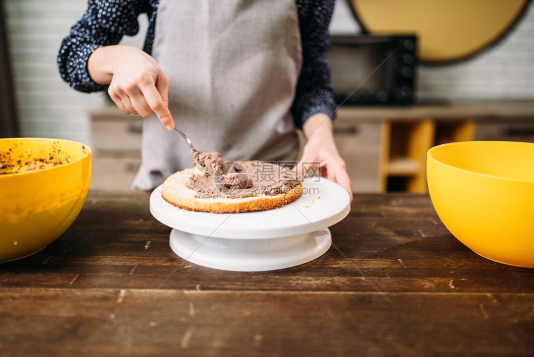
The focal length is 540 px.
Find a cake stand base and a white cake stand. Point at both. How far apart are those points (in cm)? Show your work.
Cake stand base: pixel (251, 250), depth: about 75.5 cm
White cake stand: pixel (256, 231), depth: about 70.1 cm
Gap across the image: about 3.4 cm
Depth gap = 75.5 - 70.1 = 5.4 cm
Straight-line distance = sqrt(gap across the image^2 + depth gap^2) = sqrt(3.4^2 + 5.4^2) = 6.4 cm
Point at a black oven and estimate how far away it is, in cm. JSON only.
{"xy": [373, 68], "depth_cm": 203.8}
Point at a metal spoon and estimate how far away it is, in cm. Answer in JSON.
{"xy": [202, 155], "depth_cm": 90.6}
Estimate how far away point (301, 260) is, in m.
0.751
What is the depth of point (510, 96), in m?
2.380
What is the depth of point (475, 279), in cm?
71.4
